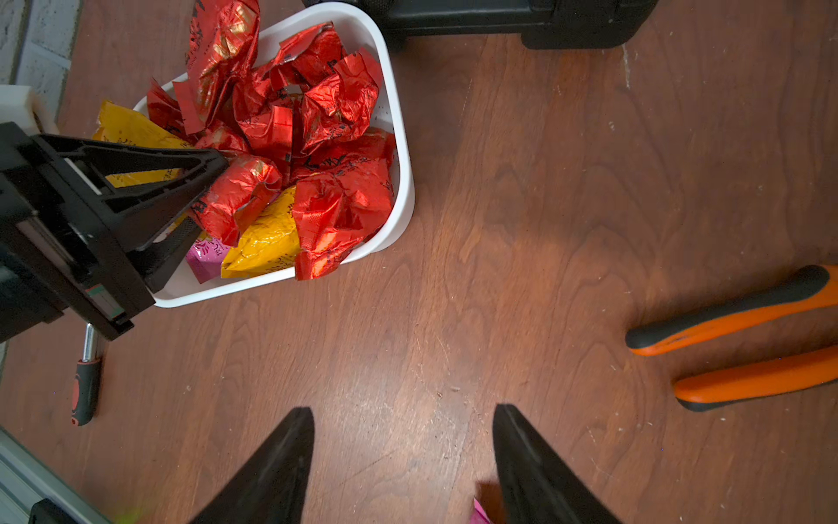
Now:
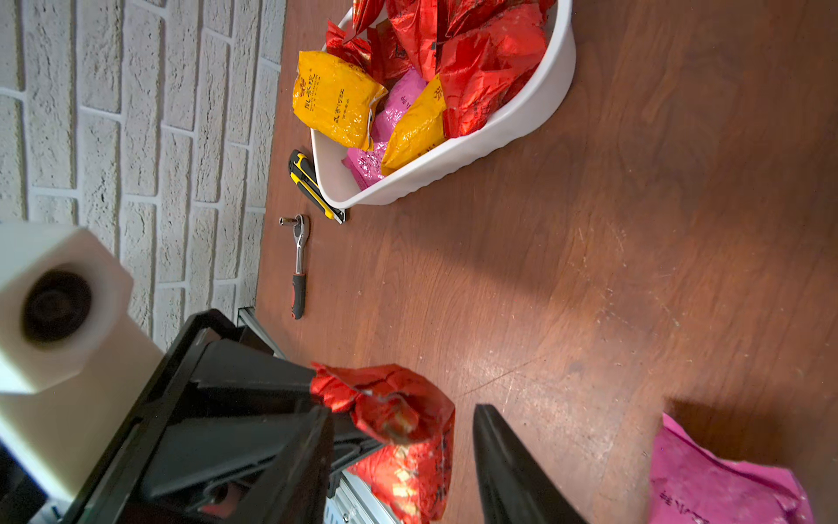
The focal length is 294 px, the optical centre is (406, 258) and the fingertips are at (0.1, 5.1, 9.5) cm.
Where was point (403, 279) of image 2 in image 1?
[248, 374]
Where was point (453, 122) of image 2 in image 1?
[306, 264]
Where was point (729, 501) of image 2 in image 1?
out of view
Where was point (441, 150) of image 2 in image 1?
[291, 276]
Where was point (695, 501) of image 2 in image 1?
out of view
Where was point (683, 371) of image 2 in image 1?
[487, 458]
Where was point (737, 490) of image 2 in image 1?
out of view
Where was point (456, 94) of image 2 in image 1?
[309, 237]
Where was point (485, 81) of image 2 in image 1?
[338, 236]
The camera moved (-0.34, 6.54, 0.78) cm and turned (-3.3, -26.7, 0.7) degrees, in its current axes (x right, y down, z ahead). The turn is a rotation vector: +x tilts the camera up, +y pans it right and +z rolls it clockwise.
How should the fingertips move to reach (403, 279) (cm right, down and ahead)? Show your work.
Same point in image 1: (248, 374)
Lens distortion: small, but non-square pixels can throw off triangulation
Estimated depth ≈ 31.5 cm
Right of the camera ≈ -0.3 cm
Down from the camera ≈ 2.1 cm
Offset = (right, down, depth) − fingertips = (-0.3, 2.1, 31.5) − (0.1, 5.1, 9.5) = (-0.4, -3.0, 22.0) cm
Between the fingers? no
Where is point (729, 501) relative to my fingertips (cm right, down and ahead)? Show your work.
Same point in image 1: out of view, so can't triangulate
Estimated depth ≈ 12.7 cm
Right of the camera ≈ 14.0 cm
Down from the camera ≈ 9.8 cm
Offset = (right, down, depth) − fingertips = (14.0, 9.8, 12.7) − (0.1, 5.1, 9.5) = (13.9, 4.7, 3.2) cm
Between the fingers? no
